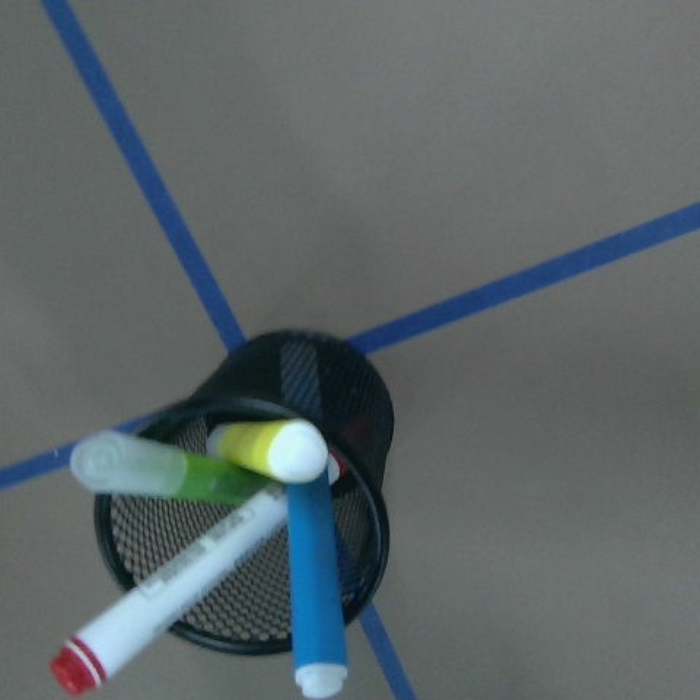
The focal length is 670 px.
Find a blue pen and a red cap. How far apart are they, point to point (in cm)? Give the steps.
Blue pen: pixel (320, 649), depth ~ 18.4 cm
Red cap: pixel (76, 670), depth ~ 18.3 cm
Gap in the image plane ~ 6.7 cm
Depth gap = 18.4 - 18.3 = 0.1 cm
Total distance = sqrt(gap in the image plane**2 + depth gap**2) = sqrt(6.7**2 + 0.1**2) = 6.7 cm
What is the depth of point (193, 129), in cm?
26.6
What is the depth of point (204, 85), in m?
0.261
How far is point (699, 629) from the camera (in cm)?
30.4
